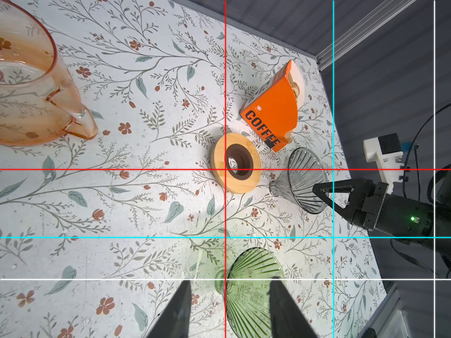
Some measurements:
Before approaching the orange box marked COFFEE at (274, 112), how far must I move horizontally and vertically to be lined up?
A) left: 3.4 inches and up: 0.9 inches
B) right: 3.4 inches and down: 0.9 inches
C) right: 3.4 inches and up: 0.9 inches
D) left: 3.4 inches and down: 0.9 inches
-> C
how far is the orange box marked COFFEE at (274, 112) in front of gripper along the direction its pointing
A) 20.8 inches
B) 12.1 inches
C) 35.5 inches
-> B
